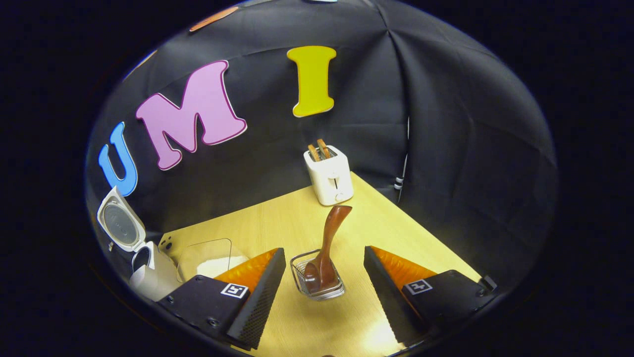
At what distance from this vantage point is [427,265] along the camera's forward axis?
0.245 meters

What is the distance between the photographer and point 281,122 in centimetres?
47.2

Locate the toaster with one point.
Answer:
[329,176]

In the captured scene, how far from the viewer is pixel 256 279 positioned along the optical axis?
0.085 m

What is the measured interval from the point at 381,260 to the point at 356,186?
493 millimetres

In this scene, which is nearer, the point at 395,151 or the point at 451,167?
the point at 451,167

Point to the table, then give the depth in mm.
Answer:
[396,228], 373 mm

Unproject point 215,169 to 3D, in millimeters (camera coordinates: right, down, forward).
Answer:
(-353, -54, 467)

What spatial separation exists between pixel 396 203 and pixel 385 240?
1.537 feet

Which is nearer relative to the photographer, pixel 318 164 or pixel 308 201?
pixel 318 164

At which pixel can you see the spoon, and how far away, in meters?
(327, 253), 0.239 meters

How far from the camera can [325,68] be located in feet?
1.277

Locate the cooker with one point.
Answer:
[148,272]

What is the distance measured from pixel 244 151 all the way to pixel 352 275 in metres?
0.508

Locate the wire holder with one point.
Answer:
[317,282]

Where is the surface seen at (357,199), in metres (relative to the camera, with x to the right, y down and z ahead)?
(0.133, 0.062, 0.522)

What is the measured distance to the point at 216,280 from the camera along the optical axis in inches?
2.57

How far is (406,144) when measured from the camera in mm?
574

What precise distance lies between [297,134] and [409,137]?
17.09 inches

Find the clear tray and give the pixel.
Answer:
(208, 255)

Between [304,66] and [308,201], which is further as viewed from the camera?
[308,201]

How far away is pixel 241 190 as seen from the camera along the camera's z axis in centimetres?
57.1

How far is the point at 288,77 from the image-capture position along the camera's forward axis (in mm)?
375
